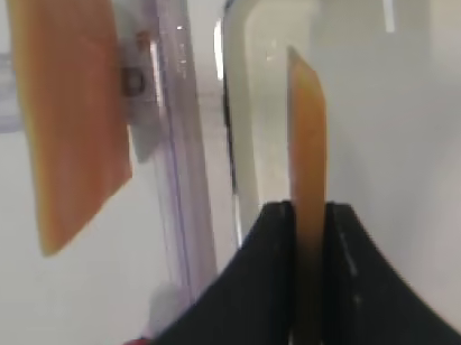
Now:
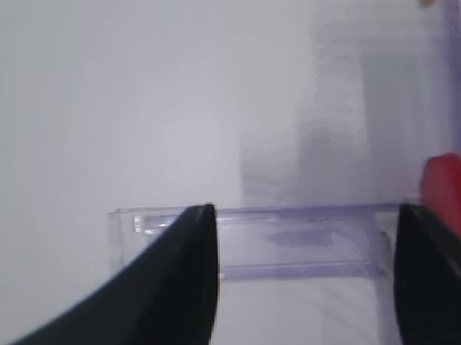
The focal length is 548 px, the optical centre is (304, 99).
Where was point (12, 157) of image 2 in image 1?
out of view
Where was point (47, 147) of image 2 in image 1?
out of view
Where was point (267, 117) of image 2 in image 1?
out of view
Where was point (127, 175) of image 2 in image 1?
out of view
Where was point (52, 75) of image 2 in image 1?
out of view
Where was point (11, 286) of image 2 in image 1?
out of view
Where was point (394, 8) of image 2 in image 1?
hidden
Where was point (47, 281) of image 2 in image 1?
out of view
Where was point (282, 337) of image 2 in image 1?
out of view
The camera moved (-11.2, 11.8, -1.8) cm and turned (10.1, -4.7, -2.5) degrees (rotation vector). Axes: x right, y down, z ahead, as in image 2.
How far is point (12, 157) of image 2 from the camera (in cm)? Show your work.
In image 1: out of view, so can't triangulate
Depth by eye ≈ 26.6 cm
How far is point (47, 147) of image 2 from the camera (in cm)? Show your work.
In image 1: out of view, so can't triangulate
Depth by eye ≈ 26.6 cm
